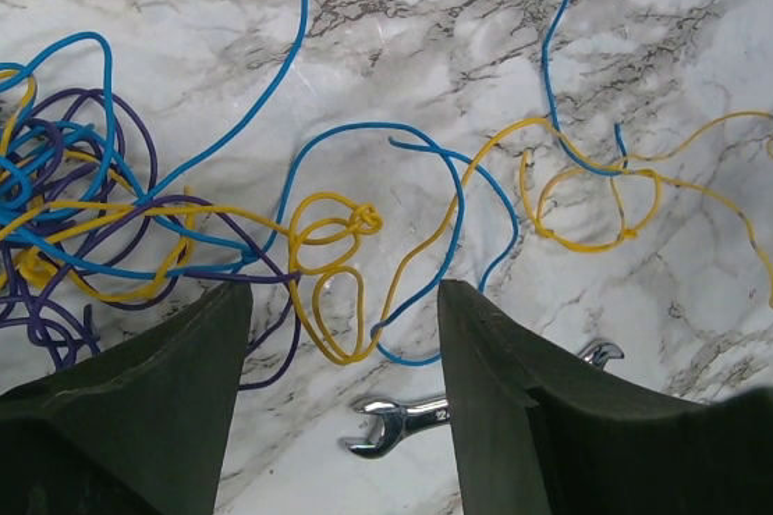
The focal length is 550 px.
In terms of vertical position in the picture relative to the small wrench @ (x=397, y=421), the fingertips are further up.
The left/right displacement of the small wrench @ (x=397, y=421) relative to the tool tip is 1.7cm right.
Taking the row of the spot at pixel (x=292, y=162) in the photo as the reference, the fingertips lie below it.
